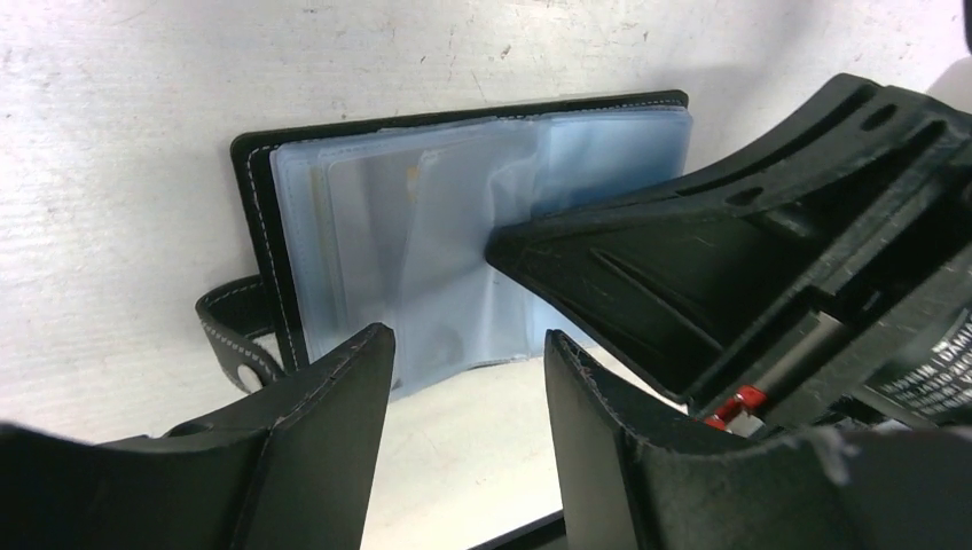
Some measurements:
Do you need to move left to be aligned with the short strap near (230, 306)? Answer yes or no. Yes.
